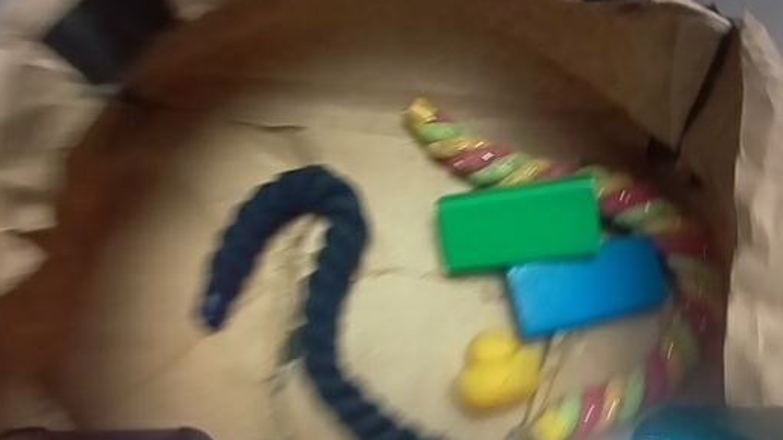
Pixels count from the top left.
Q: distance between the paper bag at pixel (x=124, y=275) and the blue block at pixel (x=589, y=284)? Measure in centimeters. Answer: Around 20.6 centimeters, point to point.
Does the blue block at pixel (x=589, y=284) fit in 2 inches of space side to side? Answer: yep
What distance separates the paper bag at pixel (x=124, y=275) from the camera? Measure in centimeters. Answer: 22.4 centimeters or so.
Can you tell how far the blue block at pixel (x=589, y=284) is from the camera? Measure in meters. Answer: I'd say 0.210 meters.
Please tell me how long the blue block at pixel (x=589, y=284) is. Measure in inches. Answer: Around 2.7 inches, longest side.
